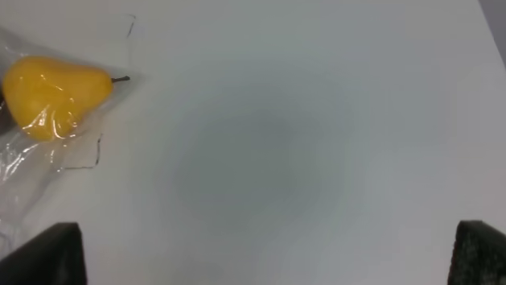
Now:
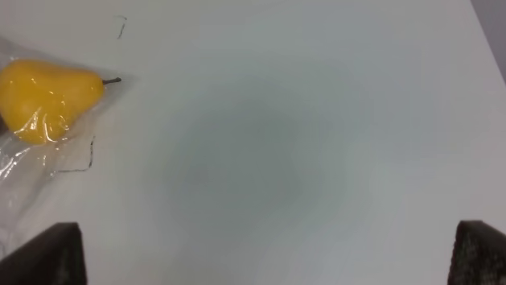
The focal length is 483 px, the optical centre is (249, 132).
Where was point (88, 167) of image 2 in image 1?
[95, 164]
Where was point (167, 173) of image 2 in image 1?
[174, 172]
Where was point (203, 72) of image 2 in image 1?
[211, 72]
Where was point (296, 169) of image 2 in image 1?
[302, 171]
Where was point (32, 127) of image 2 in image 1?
[41, 123]
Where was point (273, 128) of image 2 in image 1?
[280, 129]
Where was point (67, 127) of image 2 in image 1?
[75, 124]
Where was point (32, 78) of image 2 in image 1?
[42, 74]
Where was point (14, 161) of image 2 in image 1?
[22, 157]
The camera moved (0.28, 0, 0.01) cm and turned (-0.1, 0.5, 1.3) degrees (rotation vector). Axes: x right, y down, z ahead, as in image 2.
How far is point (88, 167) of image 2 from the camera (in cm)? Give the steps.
Same point in image 1: (95, 164)
Lens distortion: small
With the camera's turn undone = (95, 164) rotated by (0.1, -0.5, -1.3) degrees = (91, 167)
Disparity in x = 91 - 88 = 3 px, too small to triangulate
Depth by eye: about 45.4 cm
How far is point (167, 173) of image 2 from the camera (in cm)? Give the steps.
Same point in image 1: (174, 172)
Lens distortion: small
With the camera's turn undone = (174, 172) rotated by (0.1, -0.5, -1.3) degrees = (171, 173)
Disparity in x = 171 - 167 = 4 px, too small to triangulate
Depth by eye: about 44.8 cm
